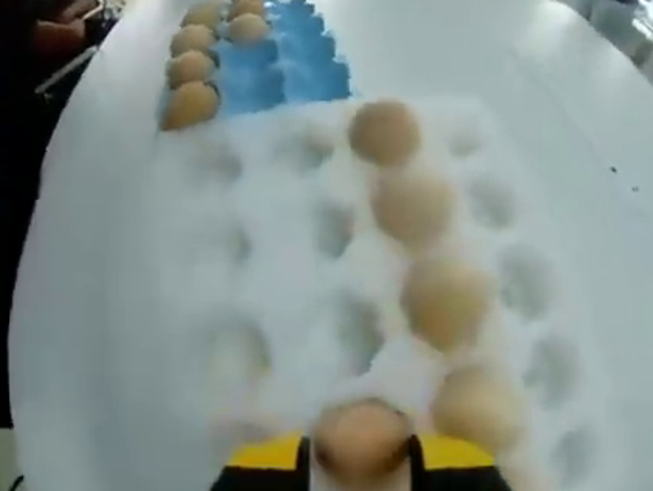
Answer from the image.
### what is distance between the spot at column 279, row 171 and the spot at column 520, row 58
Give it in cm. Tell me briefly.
36.9 centimeters

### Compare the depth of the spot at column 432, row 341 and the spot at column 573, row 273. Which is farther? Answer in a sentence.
It's the spot at column 573, row 273.

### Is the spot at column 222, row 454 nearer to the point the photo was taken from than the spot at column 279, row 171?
yes

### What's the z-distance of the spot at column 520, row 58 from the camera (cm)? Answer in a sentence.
It's roughly 31.6 centimeters from the lens.

